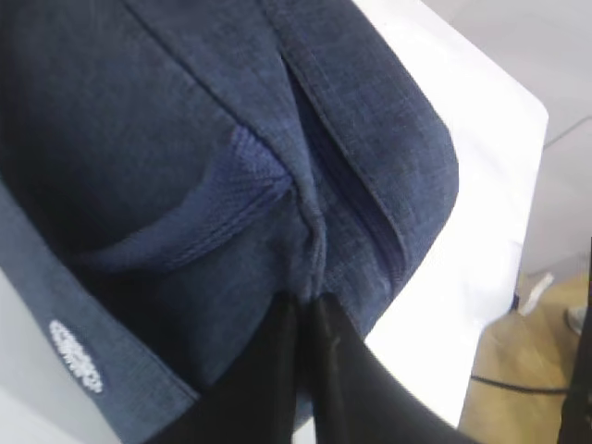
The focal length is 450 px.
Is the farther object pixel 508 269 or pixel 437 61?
pixel 437 61

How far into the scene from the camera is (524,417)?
175.0 cm

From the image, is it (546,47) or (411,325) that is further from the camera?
(546,47)

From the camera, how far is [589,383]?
1.445ft

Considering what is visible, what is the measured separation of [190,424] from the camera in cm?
6.6

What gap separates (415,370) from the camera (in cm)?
34.2

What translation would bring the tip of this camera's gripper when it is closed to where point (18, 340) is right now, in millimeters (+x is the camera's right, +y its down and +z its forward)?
(-147, 38, 118)

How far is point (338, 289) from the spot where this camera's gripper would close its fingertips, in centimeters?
1.4

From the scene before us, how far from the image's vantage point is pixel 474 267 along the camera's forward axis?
0.430 metres

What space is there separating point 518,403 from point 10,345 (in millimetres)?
1957

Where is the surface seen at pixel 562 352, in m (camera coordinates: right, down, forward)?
(1.264, 0.693, 2.180)

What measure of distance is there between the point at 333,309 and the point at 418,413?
0.038 metres

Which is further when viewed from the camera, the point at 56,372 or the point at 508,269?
the point at 508,269

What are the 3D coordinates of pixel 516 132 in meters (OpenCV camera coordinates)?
(0.287, -0.096, 0.598)

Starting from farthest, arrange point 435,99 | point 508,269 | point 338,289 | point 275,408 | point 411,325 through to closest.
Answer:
point 435,99 → point 508,269 → point 411,325 → point 338,289 → point 275,408

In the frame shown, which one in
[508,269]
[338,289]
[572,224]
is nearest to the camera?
[338,289]

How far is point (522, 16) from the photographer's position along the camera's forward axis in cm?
104.4

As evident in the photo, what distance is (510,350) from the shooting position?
203.6 centimetres

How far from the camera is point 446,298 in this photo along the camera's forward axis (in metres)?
0.393

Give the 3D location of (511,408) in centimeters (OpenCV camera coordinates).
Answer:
(81.4, 76.5, 174.3)

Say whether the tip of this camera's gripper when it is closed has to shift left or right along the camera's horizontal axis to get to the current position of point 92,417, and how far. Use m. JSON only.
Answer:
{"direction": "left", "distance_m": 0.107}

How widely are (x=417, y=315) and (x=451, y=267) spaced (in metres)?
0.071

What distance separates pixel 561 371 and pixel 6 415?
241.3cm

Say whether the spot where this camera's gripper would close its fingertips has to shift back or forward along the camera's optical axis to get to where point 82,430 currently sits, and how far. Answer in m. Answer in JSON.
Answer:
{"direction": "forward", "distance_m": 0.111}

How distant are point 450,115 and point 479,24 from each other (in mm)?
688

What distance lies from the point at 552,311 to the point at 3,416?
257.5 cm

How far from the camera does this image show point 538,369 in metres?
2.046
